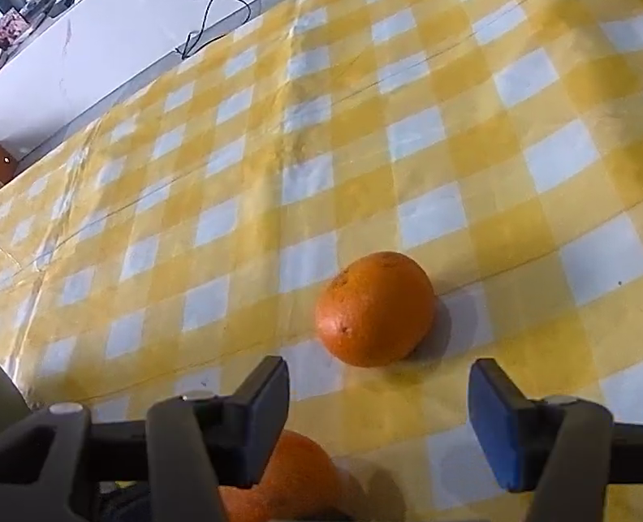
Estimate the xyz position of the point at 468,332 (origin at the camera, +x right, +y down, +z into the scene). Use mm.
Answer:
(54, 27, 220)

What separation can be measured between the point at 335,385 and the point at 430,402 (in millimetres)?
43

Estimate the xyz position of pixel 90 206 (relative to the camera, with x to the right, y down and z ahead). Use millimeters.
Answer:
(-183, -41, 455)

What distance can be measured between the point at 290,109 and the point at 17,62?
1730mm

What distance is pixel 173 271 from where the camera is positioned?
345mm

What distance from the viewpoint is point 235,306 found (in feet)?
0.978

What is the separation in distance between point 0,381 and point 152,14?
1570 mm

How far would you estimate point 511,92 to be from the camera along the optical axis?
0.900 ft

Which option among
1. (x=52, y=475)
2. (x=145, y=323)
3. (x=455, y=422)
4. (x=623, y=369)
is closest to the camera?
(x=52, y=475)

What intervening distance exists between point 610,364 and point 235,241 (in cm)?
20.9

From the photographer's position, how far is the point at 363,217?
0.936ft

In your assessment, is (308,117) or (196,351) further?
(308,117)

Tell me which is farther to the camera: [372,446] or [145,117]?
[145,117]

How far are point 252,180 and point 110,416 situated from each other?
0.155 m

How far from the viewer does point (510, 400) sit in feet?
0.353

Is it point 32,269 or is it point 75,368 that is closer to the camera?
point 75,368

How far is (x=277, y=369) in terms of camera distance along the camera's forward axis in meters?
0.137

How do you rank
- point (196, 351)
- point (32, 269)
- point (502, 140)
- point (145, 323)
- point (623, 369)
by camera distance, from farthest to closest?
point (32, 269) > point (145, 323) > point (196, 351) > point (502, 140) > point (623, 369)

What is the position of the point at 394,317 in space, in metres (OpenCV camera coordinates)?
(0.025, 0.020, 0.208)

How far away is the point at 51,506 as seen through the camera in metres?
0.061

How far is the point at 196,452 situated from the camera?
0.084 m

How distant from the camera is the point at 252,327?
0.283 meters

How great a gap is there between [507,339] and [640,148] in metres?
0.092
